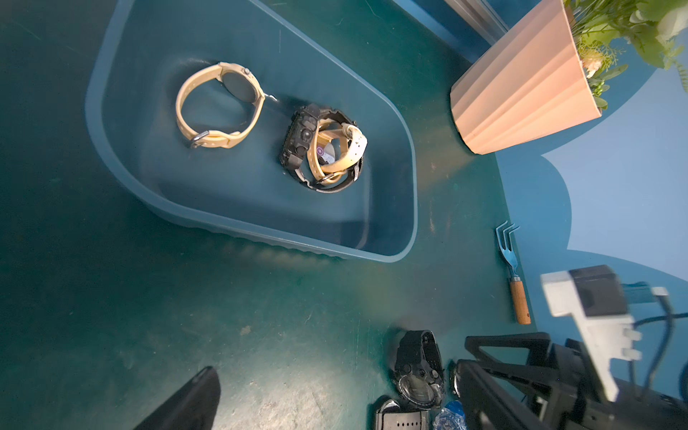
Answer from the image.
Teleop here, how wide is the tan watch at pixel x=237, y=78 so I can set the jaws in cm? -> 7 cm.
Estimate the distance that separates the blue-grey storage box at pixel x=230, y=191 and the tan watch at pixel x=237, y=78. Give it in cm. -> 9 cm.
